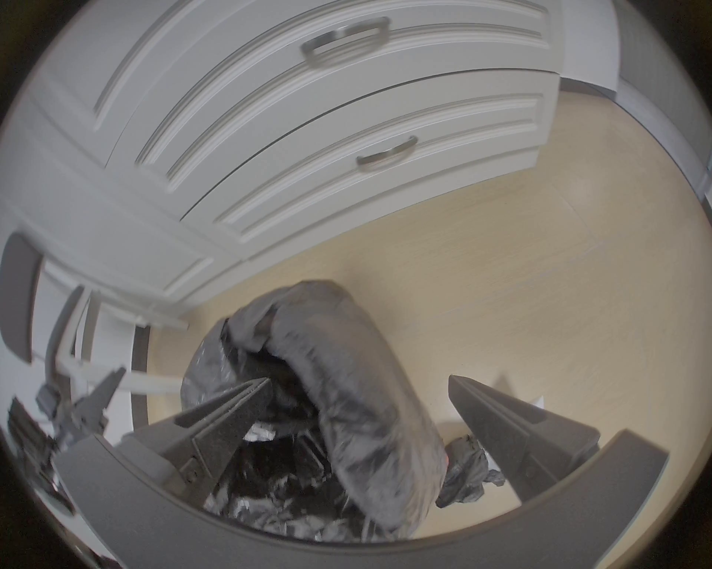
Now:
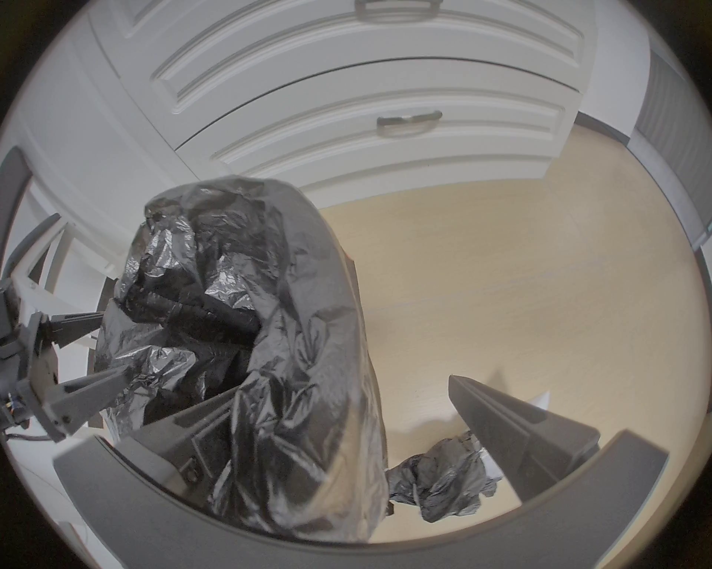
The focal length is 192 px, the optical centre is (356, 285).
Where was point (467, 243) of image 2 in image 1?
[462, 256]
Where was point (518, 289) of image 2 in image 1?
[517, 294]
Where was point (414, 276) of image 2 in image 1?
[416, 298]
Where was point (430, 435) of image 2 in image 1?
[444, 435]
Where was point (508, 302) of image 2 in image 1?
[506, 309]
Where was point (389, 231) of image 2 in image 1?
[389, 256]
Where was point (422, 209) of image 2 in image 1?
[416, 228]
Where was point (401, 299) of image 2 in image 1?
[407, 321]
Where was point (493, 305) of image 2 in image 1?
[492, 314]
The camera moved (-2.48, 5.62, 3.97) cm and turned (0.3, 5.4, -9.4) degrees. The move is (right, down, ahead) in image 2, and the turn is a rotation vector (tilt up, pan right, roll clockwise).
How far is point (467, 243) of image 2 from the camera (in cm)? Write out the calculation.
Same point in image 1: (462, 256)
Lens distortion: too large to triangulate
Depth ≈ 32.3 cm
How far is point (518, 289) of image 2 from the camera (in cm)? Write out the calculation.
Same point in image 1: (517, 294)
Lens distortion: too large to triangulate
Depth ≈ 26.9 cm
